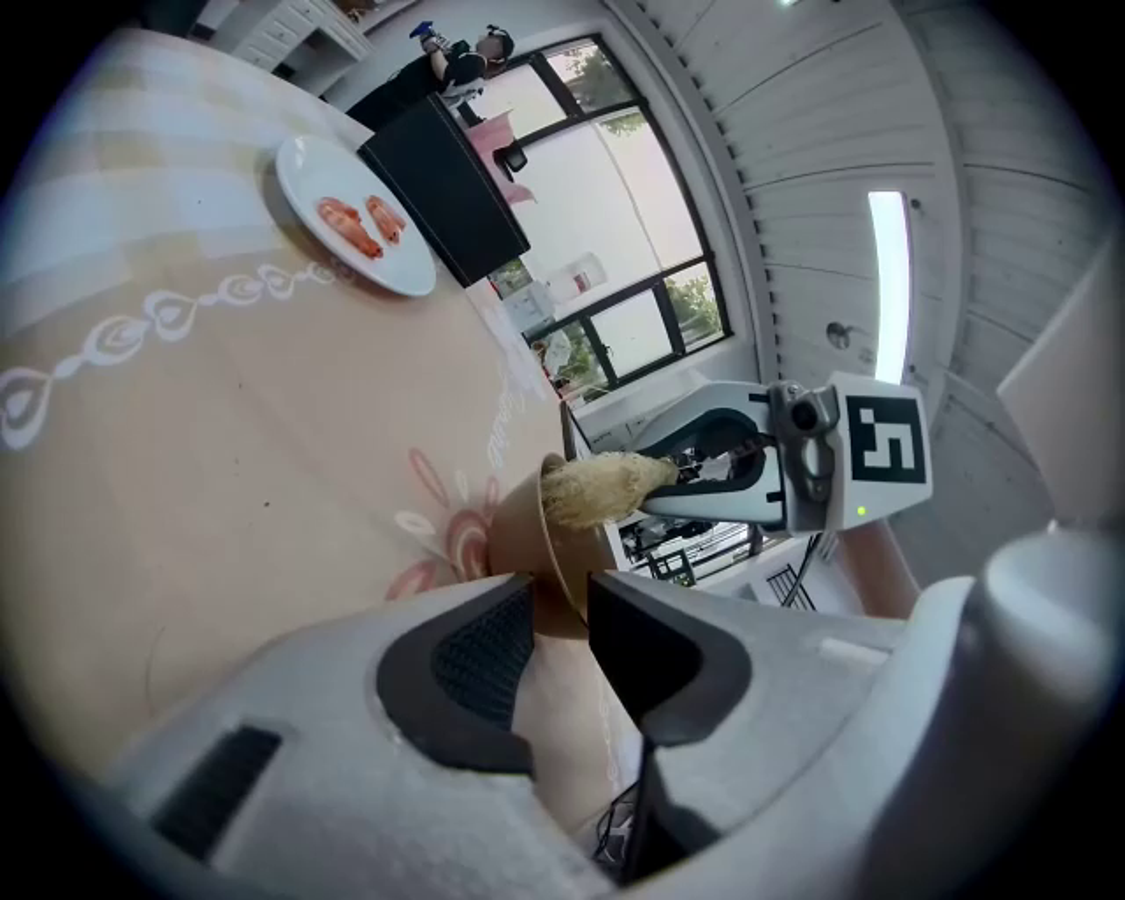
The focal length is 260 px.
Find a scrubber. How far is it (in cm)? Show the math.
Pixel: (602, 489)
Opposite edges: (603, 452), (616, 521)
Span in the image = sqrt((616 - 603)^2 + (521 - 452)^2) = 70 px
Actual span: about 4.1 cm
Distance = focal length * actual span / span in the image = 260 * 4.1 / 70 = 15.2 cm
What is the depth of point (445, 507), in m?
0.13
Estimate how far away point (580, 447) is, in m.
0.51
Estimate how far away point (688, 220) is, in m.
2.20
